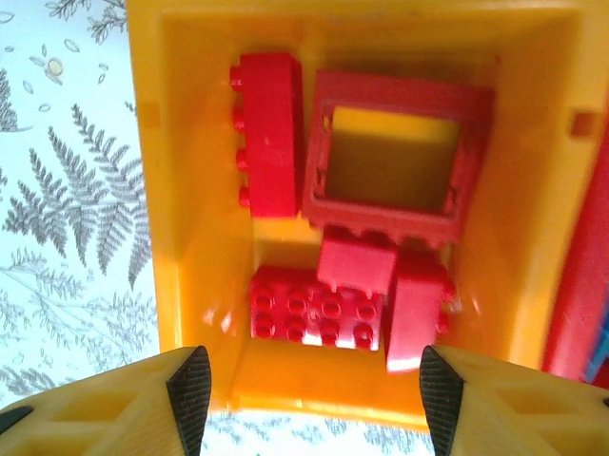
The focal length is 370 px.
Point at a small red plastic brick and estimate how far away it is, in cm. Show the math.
Pixel: (267, 78)
Edge pixels: (264, 53), (270, 215)
Size in the image = √((270 − 264)² + (215 − 53)²) = 162 px
Actual size ≈ 6.1 cm
Depth = focal length × actual size / size in the image = 370 × 6.1 / 162 = 13.9 cm
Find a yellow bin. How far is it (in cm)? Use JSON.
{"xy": [540, 52], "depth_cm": 9.7}
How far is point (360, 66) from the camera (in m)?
0.15
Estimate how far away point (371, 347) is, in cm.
17.6
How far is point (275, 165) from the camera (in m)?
0.14
